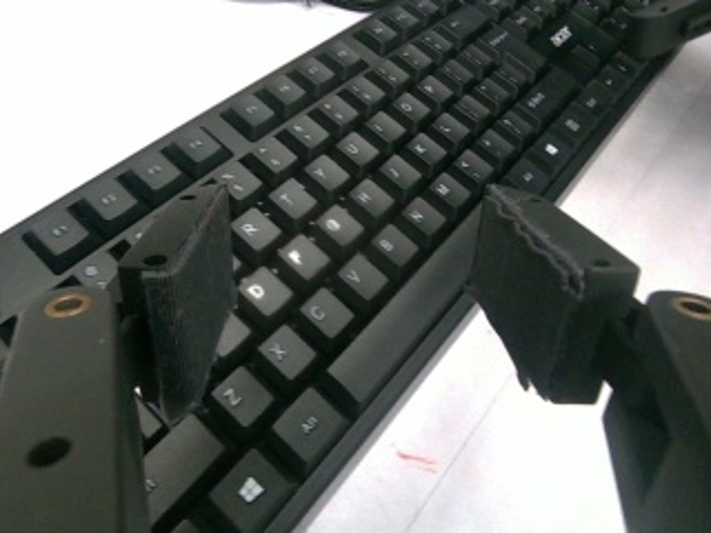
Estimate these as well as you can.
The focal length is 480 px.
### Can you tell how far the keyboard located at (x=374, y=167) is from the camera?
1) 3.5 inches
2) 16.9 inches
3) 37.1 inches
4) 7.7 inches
4)

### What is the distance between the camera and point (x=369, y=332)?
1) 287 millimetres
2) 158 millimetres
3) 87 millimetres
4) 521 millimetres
2)

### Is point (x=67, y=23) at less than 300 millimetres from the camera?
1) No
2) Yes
2)

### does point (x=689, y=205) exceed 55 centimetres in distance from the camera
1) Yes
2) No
2)

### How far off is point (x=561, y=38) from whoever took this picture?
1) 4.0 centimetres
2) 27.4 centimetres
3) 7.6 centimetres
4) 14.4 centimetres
2)

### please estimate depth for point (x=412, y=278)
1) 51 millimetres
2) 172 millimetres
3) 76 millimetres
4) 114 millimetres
2)

